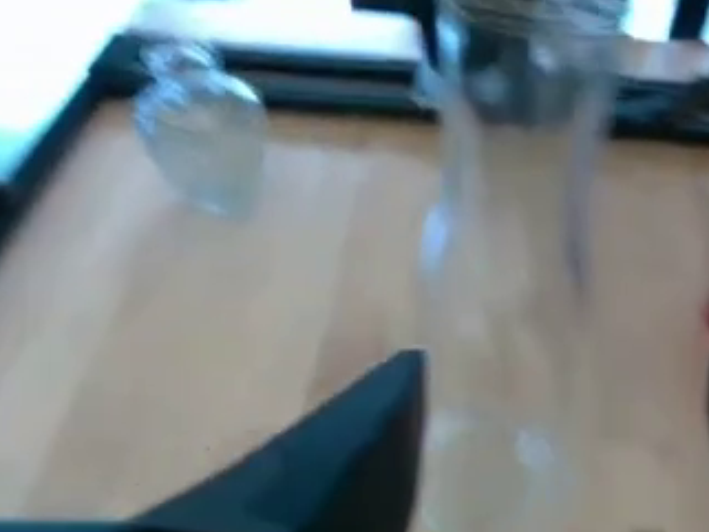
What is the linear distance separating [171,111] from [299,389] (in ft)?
0.696

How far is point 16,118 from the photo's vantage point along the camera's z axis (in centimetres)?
203.8

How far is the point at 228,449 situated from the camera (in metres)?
0.452

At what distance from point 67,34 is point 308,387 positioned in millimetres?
2116

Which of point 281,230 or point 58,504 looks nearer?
point 58,504

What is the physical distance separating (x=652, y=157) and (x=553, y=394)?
0.265m

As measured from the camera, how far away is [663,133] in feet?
1.975

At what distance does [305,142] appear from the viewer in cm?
63.5

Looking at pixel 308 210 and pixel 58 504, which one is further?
pixel 308 210

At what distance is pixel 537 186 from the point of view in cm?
17.5

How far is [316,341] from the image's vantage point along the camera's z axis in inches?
19.65

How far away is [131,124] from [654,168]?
1.493ft

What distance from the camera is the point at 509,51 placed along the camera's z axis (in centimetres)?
15.7

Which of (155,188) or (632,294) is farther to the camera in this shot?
(155,188)

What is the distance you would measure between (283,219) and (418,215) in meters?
0.104

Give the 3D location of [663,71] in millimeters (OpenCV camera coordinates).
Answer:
(303, -193, 659)

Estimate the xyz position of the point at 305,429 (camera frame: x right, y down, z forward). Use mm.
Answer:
(-5, 18, 80)

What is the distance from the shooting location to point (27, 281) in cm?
55.2

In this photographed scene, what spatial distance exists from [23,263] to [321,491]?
54.8 cm

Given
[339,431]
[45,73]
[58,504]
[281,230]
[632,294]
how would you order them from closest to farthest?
[339,431] < [58,504] < [632,294] < [281,230] < [45,73]

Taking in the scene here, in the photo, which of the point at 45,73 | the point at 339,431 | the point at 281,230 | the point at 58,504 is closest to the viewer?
the point at 339,431

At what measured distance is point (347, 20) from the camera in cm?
74.4

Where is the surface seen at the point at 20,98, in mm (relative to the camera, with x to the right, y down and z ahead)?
(-866, -448, 2093)
